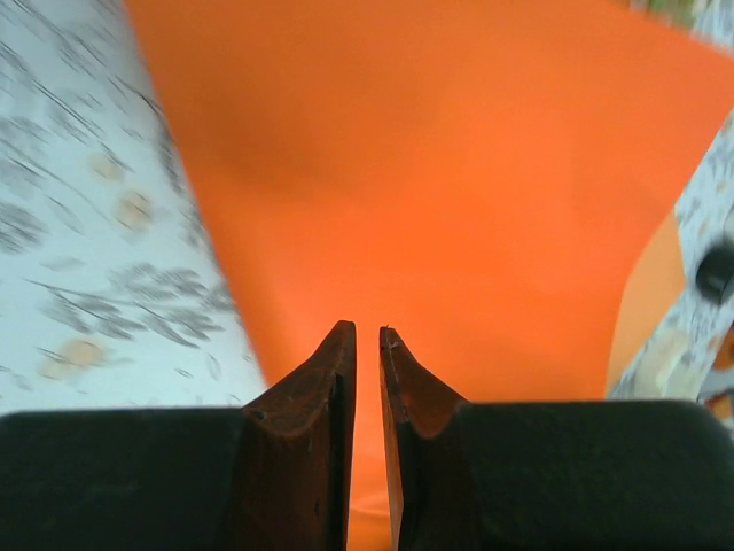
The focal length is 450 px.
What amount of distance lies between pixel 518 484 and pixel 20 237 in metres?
0.186

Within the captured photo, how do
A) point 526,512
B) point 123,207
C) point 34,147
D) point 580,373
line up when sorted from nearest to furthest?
point 526,512, point 34,147, point 123,207, point 580,373

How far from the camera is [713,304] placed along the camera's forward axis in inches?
20.97

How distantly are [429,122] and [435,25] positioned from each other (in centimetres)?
4.1

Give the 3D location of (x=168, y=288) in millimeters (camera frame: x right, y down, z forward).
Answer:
(-83, 5, 192)

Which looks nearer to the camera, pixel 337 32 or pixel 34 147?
pixel 34 147

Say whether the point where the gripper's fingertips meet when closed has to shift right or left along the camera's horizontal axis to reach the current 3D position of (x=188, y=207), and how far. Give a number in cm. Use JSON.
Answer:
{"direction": "left", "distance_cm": 7.3}

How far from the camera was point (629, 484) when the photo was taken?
30 millimetres

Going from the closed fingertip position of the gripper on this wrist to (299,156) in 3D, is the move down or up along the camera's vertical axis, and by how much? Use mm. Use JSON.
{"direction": "up", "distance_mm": 72}

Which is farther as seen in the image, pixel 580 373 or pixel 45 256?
pixel 580 373

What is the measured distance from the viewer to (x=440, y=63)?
20.2 cm

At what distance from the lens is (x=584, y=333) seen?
337 millimetres

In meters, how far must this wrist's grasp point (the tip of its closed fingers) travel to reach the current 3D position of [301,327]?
0.088

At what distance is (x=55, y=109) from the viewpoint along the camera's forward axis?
5.99 inches

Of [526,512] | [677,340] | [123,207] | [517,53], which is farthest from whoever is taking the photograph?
[677,340]

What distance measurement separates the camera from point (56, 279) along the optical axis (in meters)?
0.168

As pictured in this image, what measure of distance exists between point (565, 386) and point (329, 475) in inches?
12.86

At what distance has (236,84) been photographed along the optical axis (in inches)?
7.00

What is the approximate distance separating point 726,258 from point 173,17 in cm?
58.4

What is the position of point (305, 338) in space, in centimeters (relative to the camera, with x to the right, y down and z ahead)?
(-3.0, 3.2, 23.4)

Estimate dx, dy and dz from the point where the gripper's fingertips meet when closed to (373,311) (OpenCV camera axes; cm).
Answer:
(0.5, 0.0, 9.7)

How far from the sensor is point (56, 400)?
0.596 ft

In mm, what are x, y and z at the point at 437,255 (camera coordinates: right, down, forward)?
(42, -12, 250)

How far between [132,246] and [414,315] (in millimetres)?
151

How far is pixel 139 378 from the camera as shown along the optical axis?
0.648 ft

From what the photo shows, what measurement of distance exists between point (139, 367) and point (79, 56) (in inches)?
4.85

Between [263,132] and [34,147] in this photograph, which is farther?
[263,132]
